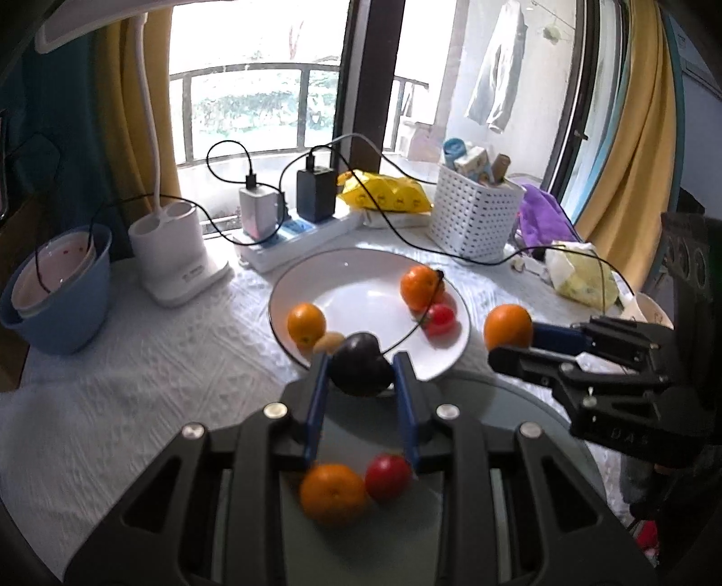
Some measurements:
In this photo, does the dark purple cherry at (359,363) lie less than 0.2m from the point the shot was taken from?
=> yes
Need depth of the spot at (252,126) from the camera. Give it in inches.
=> 54.6in
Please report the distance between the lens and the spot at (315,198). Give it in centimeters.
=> 32.4cm
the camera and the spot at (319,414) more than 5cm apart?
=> yes
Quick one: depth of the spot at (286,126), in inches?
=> 58.2in
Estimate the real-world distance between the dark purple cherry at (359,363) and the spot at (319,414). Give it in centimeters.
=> 3.0cm
